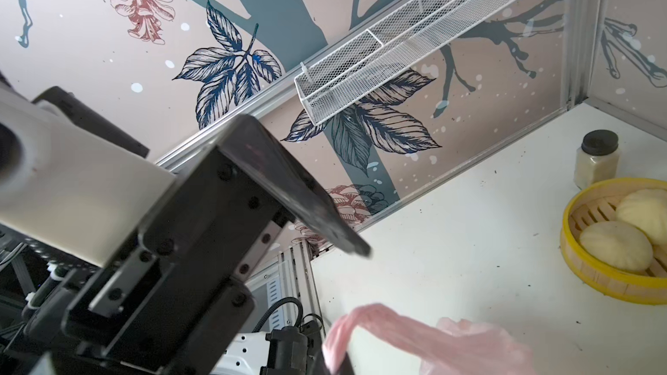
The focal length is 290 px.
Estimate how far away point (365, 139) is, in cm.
64.6
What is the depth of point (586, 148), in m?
0.461
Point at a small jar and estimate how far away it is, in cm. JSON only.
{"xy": [596, 163], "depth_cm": 46.0}
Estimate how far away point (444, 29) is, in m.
0.458
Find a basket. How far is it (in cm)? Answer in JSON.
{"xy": [590, 208], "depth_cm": 46.0}
